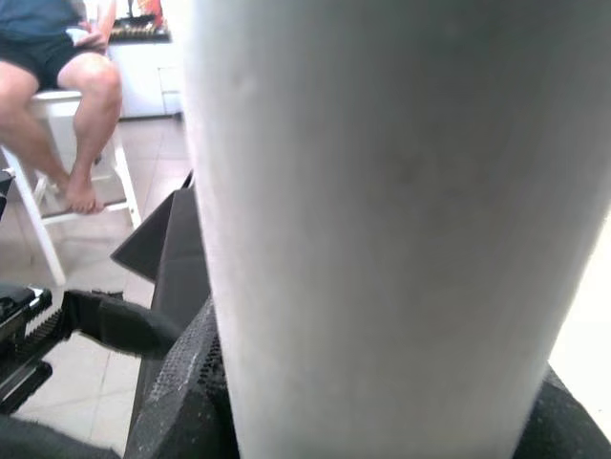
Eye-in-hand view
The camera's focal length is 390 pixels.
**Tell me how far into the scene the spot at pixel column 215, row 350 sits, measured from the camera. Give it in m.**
about 0.067 m

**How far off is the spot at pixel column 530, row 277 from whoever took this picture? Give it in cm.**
about 5.2 cm

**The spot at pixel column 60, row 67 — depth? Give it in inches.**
about 39.8 in

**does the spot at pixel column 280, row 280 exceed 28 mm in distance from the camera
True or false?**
true

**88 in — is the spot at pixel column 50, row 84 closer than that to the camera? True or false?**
true

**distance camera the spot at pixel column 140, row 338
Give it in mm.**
about 182 mm

